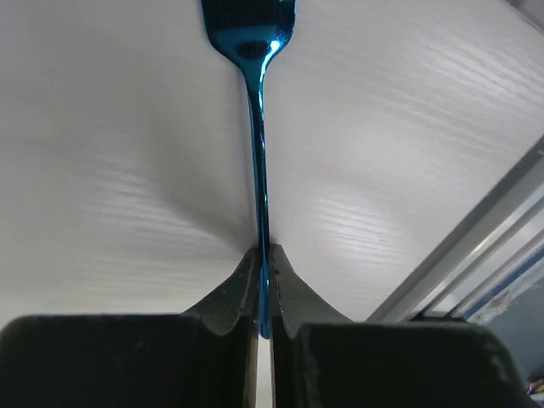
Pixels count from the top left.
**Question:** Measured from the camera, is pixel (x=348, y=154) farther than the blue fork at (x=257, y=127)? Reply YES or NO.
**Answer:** YES

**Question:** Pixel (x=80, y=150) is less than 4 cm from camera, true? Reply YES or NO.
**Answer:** NO

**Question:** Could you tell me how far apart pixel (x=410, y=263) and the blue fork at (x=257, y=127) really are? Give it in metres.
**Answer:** around 0.134 m

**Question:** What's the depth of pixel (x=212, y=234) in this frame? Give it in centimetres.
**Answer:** around 13.6 cm

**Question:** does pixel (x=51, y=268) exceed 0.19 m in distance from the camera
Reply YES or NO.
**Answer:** NO

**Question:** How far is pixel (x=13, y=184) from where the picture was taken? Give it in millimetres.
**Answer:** around 101 mm

